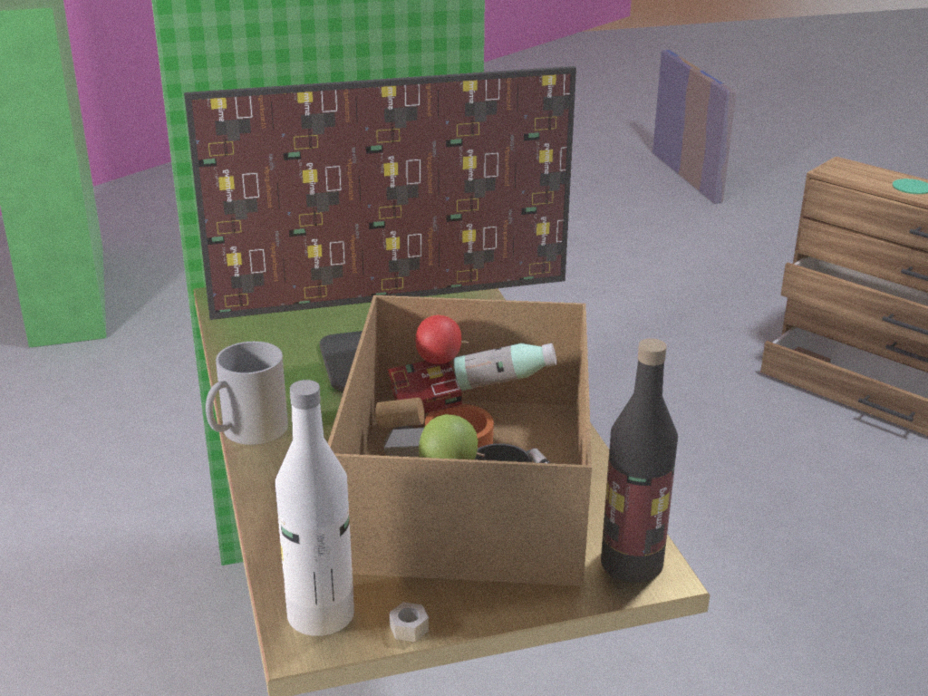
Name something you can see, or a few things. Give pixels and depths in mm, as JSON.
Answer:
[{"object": "bottle", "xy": [502, 364], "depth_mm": 1605}]

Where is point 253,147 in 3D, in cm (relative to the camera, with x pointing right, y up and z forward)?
(-29.2, 27.8, 163.5)

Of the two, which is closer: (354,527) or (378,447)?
(354,527)

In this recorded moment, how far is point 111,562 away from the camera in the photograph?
2379 millimetres

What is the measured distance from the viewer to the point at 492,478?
1.32m

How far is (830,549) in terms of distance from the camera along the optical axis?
242.5 cm

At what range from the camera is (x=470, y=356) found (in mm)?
1625

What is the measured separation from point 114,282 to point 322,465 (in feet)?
8.04

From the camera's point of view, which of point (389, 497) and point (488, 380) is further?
point (488, 380)

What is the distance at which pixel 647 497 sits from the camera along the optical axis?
1336mm

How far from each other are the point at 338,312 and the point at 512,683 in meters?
0.73

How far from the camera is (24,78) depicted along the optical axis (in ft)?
9.22

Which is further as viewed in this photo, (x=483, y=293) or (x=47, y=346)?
(x=47, y=346)

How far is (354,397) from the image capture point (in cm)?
150.8

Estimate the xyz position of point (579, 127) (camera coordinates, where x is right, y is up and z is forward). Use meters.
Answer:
(0.464, 0.886, 4.733)

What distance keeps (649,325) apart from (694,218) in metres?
0.80

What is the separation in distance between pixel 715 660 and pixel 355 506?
1.05 meters

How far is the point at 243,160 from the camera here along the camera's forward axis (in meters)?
1.64
